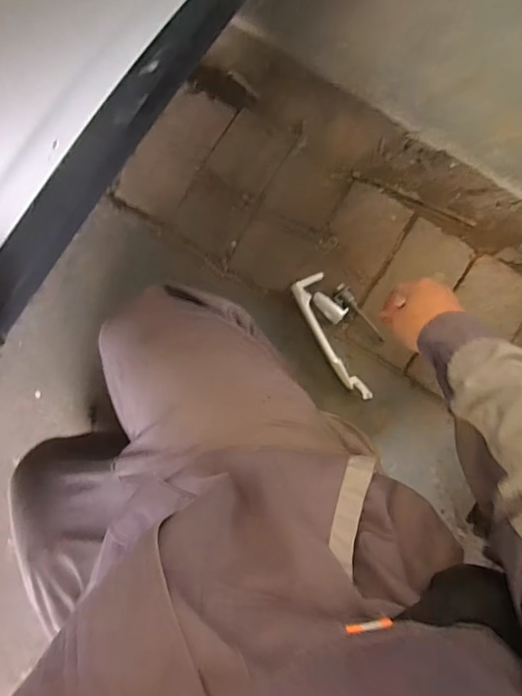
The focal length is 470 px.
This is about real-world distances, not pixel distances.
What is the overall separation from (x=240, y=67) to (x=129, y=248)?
1.201 feet

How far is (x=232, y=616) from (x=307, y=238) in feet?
2.02

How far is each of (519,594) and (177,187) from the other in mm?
721

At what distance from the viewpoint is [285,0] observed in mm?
787

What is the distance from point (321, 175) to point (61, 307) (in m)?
0.49

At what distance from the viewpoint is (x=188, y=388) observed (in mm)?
495

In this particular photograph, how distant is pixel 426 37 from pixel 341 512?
788 mm

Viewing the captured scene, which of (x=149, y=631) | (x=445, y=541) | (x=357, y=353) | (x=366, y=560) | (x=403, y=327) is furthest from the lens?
(x=357, y=353)

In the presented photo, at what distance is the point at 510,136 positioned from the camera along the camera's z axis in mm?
764

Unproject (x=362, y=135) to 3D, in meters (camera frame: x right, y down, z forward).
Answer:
(0.171, -0.361, 0.793)

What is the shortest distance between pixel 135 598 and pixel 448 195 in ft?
2.49

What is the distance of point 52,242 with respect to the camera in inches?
18.96

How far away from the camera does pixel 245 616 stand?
0.28m

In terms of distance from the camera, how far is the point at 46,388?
791mm

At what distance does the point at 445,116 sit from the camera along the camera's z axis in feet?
2.55

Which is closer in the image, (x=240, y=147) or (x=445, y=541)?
(x=445, y=541)

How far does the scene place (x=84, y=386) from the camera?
0.79 metres

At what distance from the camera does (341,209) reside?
0.78 metres

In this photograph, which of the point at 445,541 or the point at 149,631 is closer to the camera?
the point at 149,631

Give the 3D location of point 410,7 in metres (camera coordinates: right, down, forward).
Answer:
(0.247, -0.564, 0.771)

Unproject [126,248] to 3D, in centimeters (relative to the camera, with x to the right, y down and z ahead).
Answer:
(-22.3, -16.6, 78.8)

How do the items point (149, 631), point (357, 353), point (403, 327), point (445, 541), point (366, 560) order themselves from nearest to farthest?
point (149, 631) < point (366, 560) < point (445, 541) < point (403, 327) < point (357, 353)
